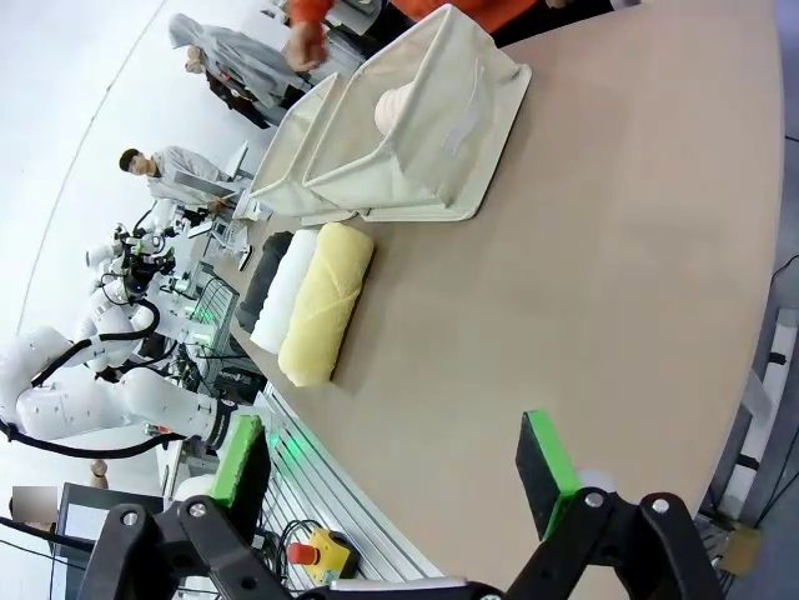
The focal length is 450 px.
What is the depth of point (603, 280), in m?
0.325
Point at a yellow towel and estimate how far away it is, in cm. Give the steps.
Pixel: (331, 286)
Edge pixels: (297, 385), (351, 227)
Size in pixels = √((351 − 297)² + (385 − 227)²) = 167 px
True size ≈ 22.3 cm
Depth = focal length × true size / size in pixels = 450 × 22.3 / 167 = 60.1 cm
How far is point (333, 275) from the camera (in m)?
0.592
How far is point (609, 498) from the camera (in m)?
0.097
